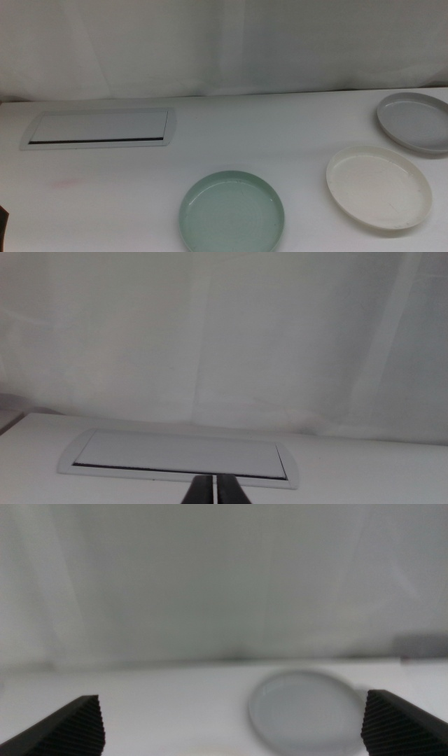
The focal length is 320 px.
By my estimate, the curtain @ (224,329) is 20in from the camera.
Looking through the camera, the spot at pixel (76,470) is about 16in away.
From the lens, the spot at pixel (378,290) is about 19in away.
Looking through the camera, the white panel @ (178,457) is about 18in away.
distance from the spot at pixel (76,470) to the curtain @ (224,329) is roughly 11in
The camera sees the spot at pixel (181,478) at a depth of 17in.
For the spot at pixel (12,436) versus the spot at pixel (226,493), the deeper object is the spot at pixel (12,436).
